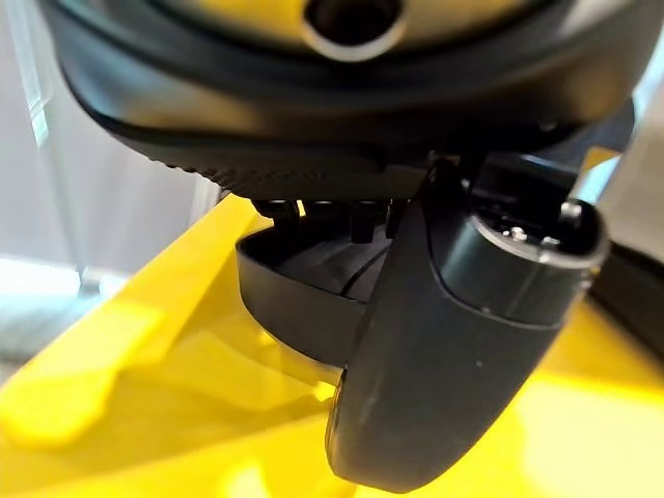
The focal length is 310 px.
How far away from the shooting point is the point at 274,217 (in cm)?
14.2

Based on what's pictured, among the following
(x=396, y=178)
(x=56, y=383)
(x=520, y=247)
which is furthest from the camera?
(x=56, y=383)

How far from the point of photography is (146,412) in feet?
0.323

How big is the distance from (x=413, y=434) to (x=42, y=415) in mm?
109

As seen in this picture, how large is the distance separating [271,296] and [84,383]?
68mm

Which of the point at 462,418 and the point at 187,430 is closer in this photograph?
the point at 462,418

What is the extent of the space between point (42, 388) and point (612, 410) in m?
0.205

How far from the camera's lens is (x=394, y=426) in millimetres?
63

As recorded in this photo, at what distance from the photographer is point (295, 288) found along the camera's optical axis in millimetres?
126

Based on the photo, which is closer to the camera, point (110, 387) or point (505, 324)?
point (505, 324)

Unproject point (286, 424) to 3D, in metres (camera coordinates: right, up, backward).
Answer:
(-0.019, -0.053, -0.103)

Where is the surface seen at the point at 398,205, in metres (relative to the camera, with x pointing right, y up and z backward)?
(0.020, 0.022, -0.119)

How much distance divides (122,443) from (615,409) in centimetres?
17.5

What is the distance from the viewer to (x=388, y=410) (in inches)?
2.42

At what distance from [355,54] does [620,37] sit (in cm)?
3.5

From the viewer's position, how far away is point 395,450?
6.6 centimetres

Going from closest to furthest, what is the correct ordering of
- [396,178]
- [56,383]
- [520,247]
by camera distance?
[520,247]
[396,178]
[56,383]

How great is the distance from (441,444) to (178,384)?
0.091 metres

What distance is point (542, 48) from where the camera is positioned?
0.129 ft

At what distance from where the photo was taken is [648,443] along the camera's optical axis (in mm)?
111

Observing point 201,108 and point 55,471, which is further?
point 55,471

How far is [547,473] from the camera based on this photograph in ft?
0.306

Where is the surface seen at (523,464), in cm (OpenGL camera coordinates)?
(5.4, -6.2, -9.5)
